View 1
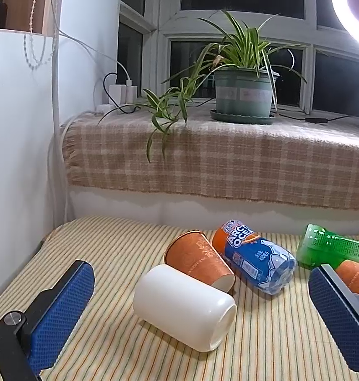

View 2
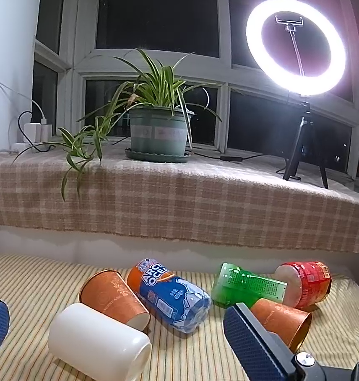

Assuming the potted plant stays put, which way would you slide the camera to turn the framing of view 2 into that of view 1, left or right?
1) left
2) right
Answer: 1
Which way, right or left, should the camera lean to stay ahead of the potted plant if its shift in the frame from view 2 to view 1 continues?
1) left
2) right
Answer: 2
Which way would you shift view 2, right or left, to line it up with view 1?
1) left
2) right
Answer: 2
